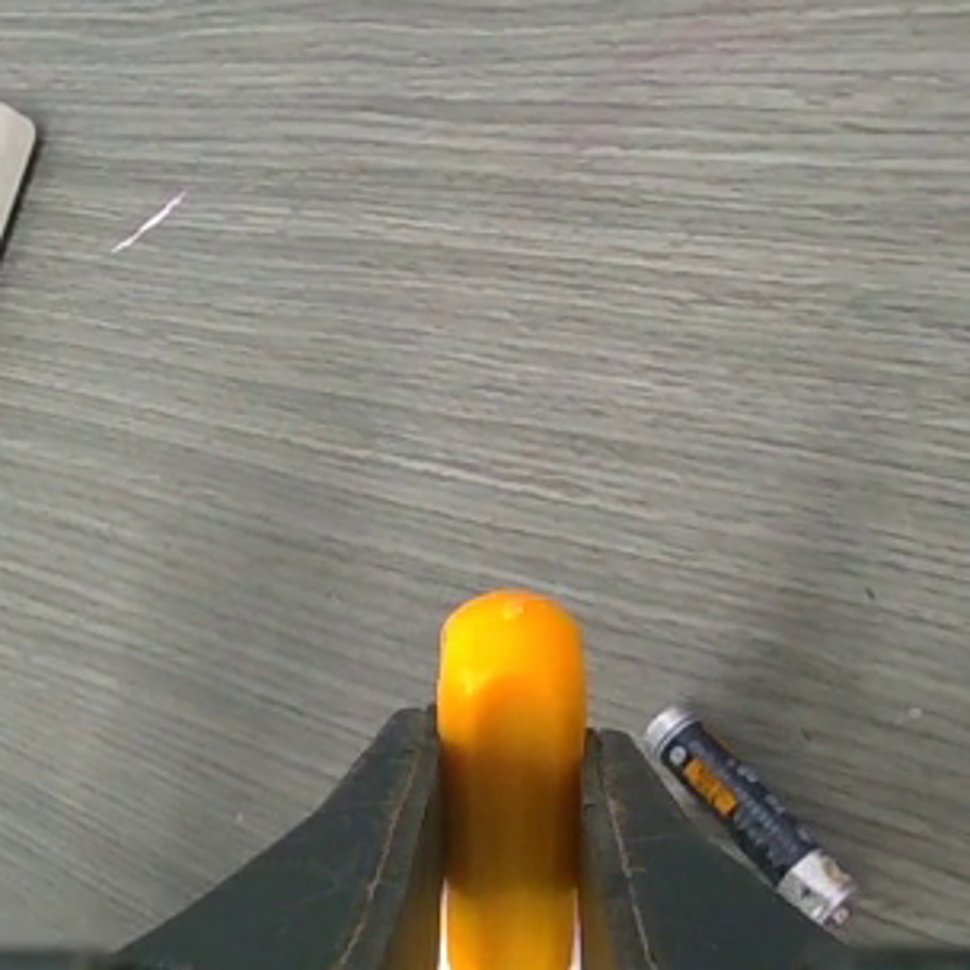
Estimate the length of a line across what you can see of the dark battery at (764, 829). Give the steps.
Real size ~ 4.3 cm
Opposite edges: (660, 714), (844, 917)
Apparent size = sqrt((844 - 660)**2 + (917 - 714)**2) = 274 px
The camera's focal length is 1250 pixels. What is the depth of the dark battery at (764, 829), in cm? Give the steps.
Depth = focal length * real size / apparent size = 1250 * 4.3 / 274 = 19.6 cm
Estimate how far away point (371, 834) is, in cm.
10.4
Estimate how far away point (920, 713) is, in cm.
19.5
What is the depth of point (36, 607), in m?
0.303
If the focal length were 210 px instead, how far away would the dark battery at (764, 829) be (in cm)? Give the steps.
Depth = focal length * real size / apparent size = 210 * 4.3 / 274 = 3.3 cm
